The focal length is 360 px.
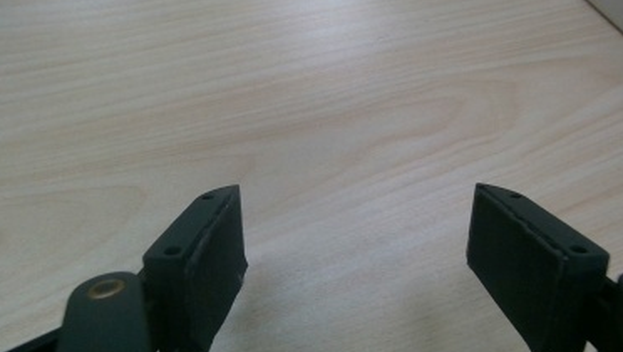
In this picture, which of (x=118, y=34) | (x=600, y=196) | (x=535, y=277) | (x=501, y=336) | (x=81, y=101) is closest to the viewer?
(x=535, y=277)

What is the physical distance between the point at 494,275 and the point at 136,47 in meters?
0.181

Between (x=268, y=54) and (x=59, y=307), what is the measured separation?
133 millimetres

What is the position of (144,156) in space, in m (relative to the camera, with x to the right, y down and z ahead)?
(-0.068, -0.008, 0.150)

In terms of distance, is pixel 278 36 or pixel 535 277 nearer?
pixel 535 277

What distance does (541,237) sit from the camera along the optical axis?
2.83 inches

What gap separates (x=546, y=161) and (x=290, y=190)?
108 mm

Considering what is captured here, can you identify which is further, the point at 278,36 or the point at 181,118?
the point at 278,36

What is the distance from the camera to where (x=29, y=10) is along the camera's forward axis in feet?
0.621

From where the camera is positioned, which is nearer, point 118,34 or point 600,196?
point 600,196

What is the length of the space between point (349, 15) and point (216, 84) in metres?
0.080

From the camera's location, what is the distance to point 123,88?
16.6 centimetres

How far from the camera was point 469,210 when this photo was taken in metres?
0.139

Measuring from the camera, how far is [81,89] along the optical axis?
6.52 inches

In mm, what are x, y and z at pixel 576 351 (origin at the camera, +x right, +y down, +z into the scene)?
(52, 34, 68)

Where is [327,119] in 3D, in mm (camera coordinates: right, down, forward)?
(7, -24, 160)

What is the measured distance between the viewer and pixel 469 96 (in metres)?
0.167

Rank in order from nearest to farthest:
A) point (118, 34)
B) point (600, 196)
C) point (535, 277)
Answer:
point (535, 277), point (600, 196), point (118, 34)

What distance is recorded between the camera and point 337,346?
11.6cm

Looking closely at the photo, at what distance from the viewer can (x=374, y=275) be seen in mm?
127

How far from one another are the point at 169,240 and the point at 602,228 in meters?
0.153

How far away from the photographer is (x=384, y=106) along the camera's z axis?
0.536 feet

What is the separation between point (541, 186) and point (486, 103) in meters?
0.045
